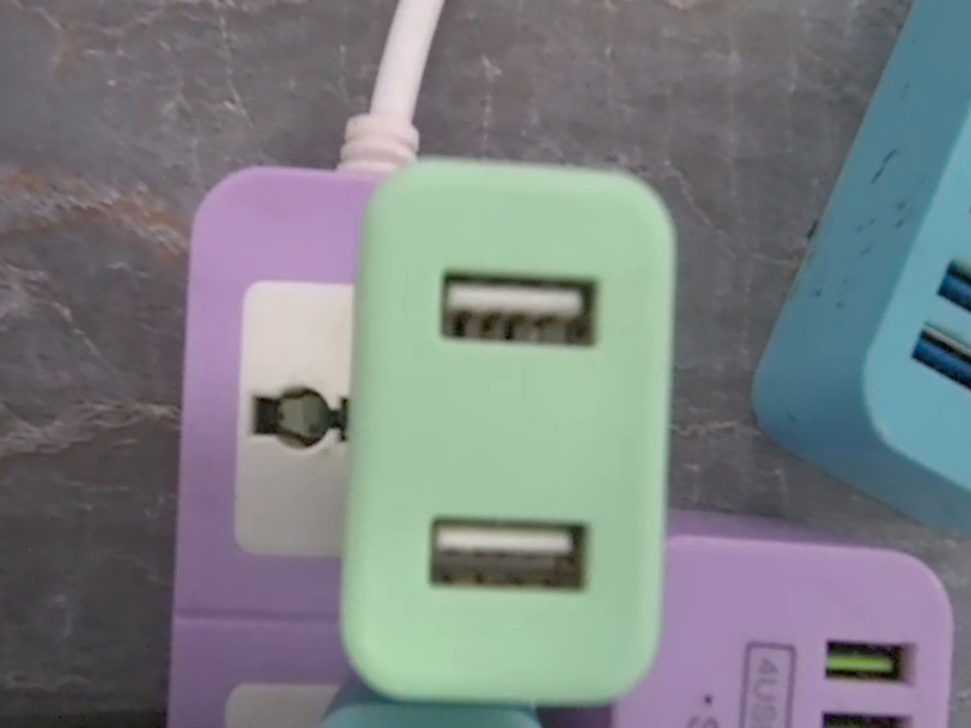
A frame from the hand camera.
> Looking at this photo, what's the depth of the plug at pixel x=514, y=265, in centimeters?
Its depth is about 6.3 cm.
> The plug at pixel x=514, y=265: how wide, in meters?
I'd estimate 0.025 m.
